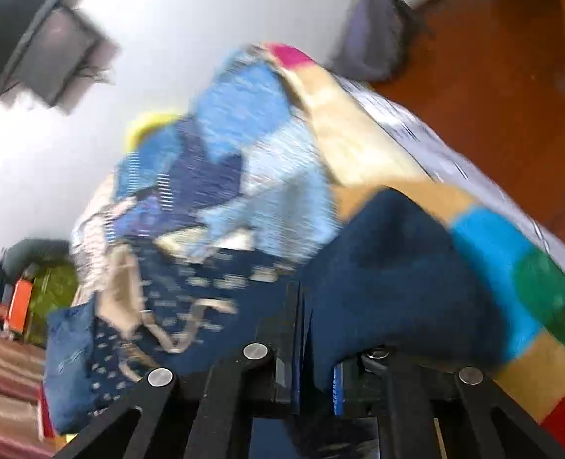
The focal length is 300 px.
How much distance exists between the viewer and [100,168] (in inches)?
53.13

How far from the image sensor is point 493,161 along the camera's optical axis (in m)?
0.743

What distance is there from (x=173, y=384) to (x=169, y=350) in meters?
0.273

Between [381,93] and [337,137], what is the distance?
2.920ft

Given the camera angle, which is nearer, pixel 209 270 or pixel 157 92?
pixel 209 270

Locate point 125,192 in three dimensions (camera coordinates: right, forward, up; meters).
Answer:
(-0.400, 0.693, 0.090)

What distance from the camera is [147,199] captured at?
636 mm

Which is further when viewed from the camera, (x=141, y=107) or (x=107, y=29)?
(x=141, y=107)

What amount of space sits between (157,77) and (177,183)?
2.931ft

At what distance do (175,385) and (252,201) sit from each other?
1.223ft

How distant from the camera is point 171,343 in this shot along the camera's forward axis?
30.5 cm

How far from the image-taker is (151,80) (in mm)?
1174

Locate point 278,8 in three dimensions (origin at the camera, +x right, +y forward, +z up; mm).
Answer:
(-39, 1120, 1000)

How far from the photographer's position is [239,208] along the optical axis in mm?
432

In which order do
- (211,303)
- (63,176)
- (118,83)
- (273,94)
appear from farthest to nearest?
(63,176) > (118,83) > (273,94) > (211,303)

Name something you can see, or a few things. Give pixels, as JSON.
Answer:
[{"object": "plain navy sleeve cuff", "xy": [396, 265]}, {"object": "colourful blanket", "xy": [564, 310]}]

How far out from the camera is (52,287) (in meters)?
1.372

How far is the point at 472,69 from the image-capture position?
92.2 cm
